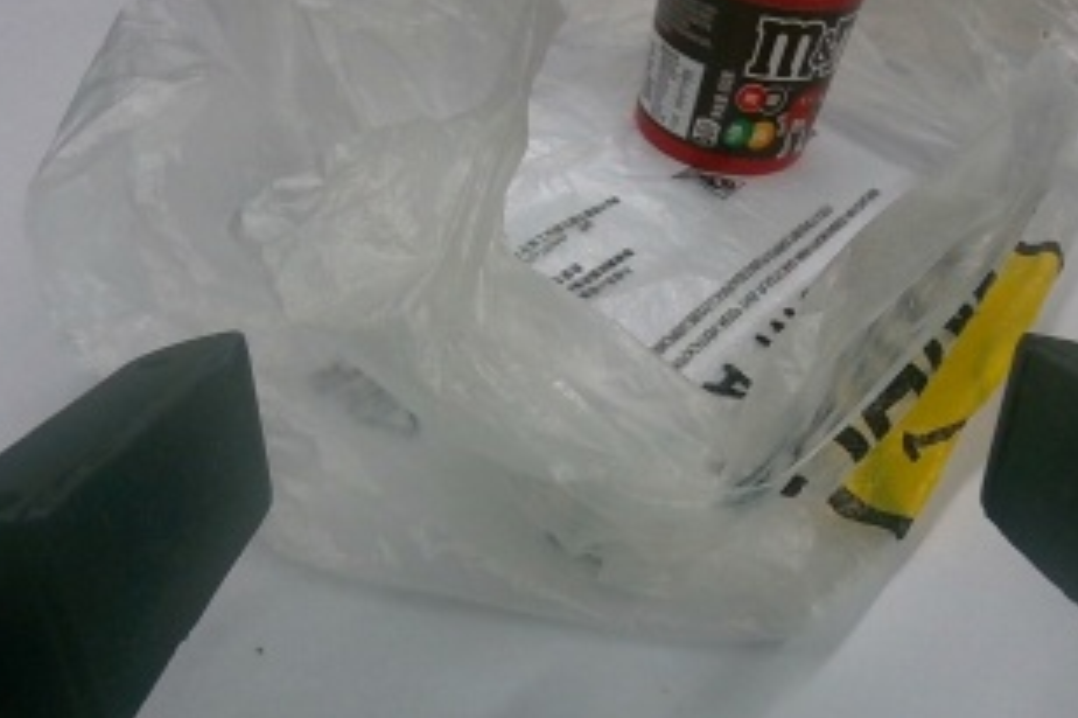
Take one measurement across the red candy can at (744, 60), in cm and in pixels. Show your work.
True size: about 5.9 cm
Opposite edges: (652, 43), (830, 76)
Size in the image = sqrt((830 - 652)^2 + (76 - 43)^2) = 181 px
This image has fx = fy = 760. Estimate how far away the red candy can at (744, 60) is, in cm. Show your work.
Distance = focal length * true size / size in the image = 760 * 5.9 / 181 = 24.8 cm
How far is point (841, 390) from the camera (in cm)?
14.0
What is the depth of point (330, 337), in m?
0.116
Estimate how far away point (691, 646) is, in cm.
15.0
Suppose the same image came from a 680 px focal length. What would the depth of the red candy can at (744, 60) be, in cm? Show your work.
Distance = focal length * true size / size in the image = 680 * 5.9 / 181 = 22.2 cm
